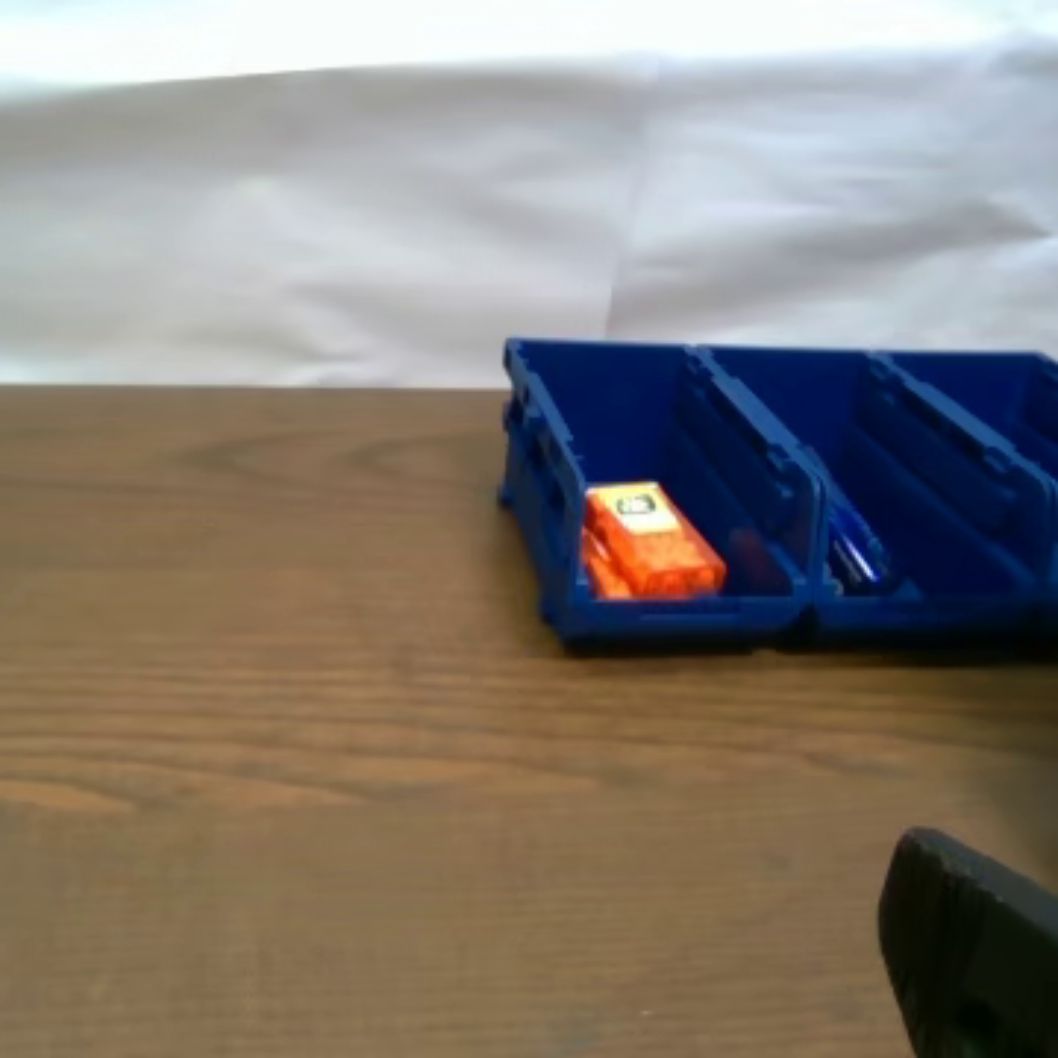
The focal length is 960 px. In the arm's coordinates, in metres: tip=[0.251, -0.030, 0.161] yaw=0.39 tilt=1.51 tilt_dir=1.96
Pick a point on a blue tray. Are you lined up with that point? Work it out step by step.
Blue tray: at (1012, 601)
Where the gripper would land if lowered vertically: below the image
Error right in the image ≈ 0.243 m
Error up in the image ≈ 0.272 m
Image right, in the arm's axes = (cos(yaw), sin(yaw)) = (cos(0.39), sin(0.39)) = (0.925, 0.380)
Image up, in the arm's axes = (-sin(yaw), cos(yaw)) = (-0.380, 0.925)
Move = error right × image right + error up × image up = 0.243 × (0.925, 0.380) + 0.272 × (-0.380, 0.925) = (0.121, 0.344) m
Target = tip + move = (0.251, -0.030) + (0.121, 0.344) = (0.372, 0.314) m
Length of the move = √(0.121² + 0.344²) = 0.365 m
Lined up (within 0.02 m)? 0.365 ≥ 0.02, so no
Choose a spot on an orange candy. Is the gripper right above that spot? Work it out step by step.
Orange candy: at (650, 545)
Where the gripper would land if lowered vertically: below the image
Error right in the image ≈ 0.093 m
Error up in the image ≈ 0.275 m
Image right, in the arm's axes = (cos(yaw), sin(yaw)) = (cos(0.39), sin(0.39)) = (0.925, 0.380)
Image up, in the arm's axes = (-sin(yaw), cos(yaw)) = (-0.380, 0.925)
Move = error right × image right + error up × image up = 0.093 × (0.925, 0.380) + 0.275 × (-0.380, 0.925) = (-0.018, 0.290) m
Target = tip + move = (0.251, -0.030) + (-0.018, 0.290) = (0.233, 0.260) m
Length of the move = √((-0.018)² + 0.290²) = 0.291 m
Lined up (within 0.02 m)? 0.291 ≥ 0.02, so no
